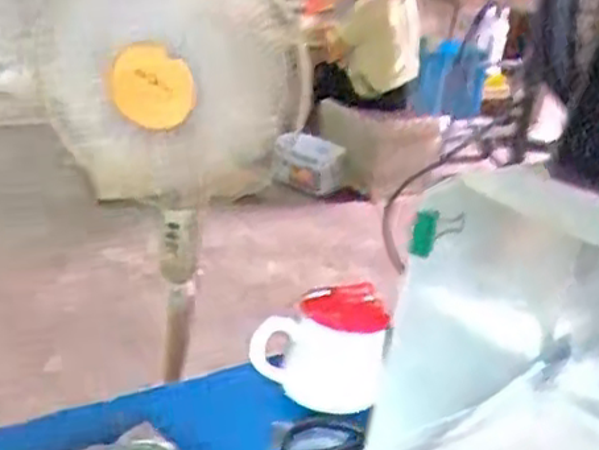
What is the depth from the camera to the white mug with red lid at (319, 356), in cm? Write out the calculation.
Edge pixels: (248, 348), (384, 348)
Physical span across the line of sight ≈ 12.3 cm
Apparent span = 384 - 248 = 136 px
Focal length ≈ 820 px
Distance from the camera = focal length × physical span / apparent span = 820 × 12.3 / 136 = 74.2 cm
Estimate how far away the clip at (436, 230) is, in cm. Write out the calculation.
Edge pixels: (412, 228), (464, 228)
Physical span across the line of sight ≈ 3.5 cm
Apparent span = 464 - 412 = 52 px
Distance from the camera = focal length × physical span / apparent span = 820 × 3.5 / 52 = 55.2 cm
